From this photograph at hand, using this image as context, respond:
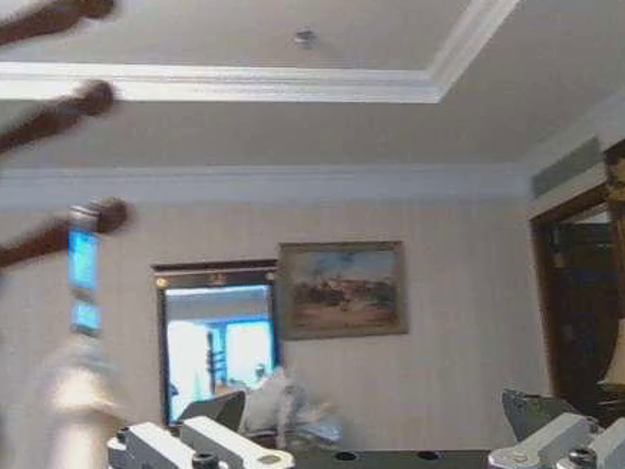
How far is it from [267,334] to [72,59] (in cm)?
180.3

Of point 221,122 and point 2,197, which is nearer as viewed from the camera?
point 221,122

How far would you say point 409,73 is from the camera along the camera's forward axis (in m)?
2.842

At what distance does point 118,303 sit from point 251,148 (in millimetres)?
1205

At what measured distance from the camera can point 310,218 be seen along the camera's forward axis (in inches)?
145.11

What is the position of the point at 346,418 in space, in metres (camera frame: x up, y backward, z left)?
(-1.138, -3.428, -0.210)

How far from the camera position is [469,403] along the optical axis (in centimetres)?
356.0

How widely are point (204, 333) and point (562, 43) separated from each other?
7.966ft

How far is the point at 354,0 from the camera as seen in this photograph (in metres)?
2.258

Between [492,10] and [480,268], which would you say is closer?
[492,10]

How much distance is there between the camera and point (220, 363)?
3.355 metres

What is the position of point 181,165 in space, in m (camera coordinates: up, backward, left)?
(0.415, -3.534, 0.795)

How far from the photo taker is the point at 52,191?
3.471 m

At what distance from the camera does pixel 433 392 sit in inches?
139.63

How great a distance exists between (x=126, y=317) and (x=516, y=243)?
2.608 m

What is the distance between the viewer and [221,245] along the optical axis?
11.680 feet

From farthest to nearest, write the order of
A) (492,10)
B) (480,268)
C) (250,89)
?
(480,268), (250,89), (492,10)

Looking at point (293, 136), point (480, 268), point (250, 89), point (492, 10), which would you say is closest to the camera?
point (492, 10)

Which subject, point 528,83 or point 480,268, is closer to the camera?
point 528,83

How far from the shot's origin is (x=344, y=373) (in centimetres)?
349.2

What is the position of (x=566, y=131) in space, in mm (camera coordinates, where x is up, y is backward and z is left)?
(626, -3381, -1544)

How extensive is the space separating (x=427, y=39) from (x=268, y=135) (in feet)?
3.398

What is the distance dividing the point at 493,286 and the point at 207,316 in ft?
6.259
